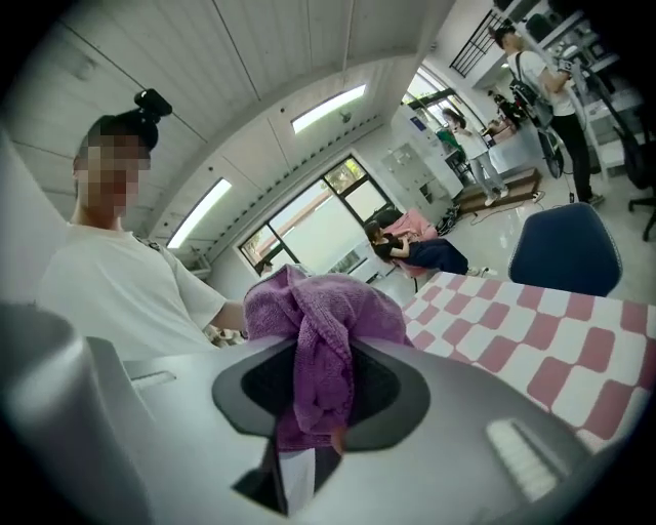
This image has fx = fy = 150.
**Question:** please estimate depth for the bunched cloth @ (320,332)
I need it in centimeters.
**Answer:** about 8.5 cm

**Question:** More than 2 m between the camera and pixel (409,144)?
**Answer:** yes

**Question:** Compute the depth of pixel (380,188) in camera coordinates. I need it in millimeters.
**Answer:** about 3575 mm

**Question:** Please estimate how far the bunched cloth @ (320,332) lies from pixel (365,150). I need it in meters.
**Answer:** about 4.266 m

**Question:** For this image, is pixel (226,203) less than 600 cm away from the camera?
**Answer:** yes

